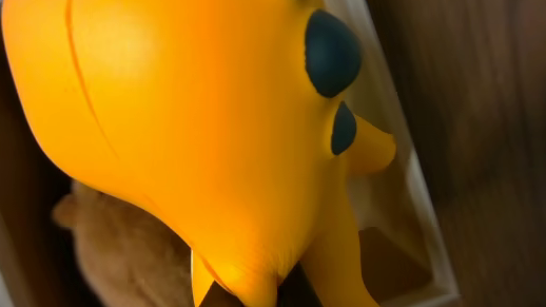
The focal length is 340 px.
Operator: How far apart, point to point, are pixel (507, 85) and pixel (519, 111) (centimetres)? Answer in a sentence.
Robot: That's roughly 2 centimeters.
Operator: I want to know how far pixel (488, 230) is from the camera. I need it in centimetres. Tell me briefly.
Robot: Maybe 26 centimeters.
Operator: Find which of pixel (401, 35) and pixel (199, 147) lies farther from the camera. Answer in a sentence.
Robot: Pixel (401, 35) is more distant.
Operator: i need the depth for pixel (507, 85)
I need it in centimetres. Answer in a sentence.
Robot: It's 25 centimeters away.
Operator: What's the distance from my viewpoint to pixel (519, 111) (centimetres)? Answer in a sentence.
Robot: Pixel (519, 111) sits about 25 centimeters away.
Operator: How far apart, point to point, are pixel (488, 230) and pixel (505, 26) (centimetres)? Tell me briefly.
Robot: ~15 centimeters
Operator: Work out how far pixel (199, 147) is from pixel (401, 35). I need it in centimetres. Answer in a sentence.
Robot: I'd say 22 centimeters.
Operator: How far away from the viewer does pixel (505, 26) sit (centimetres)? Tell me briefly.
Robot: About 25 centimeters from the camera.
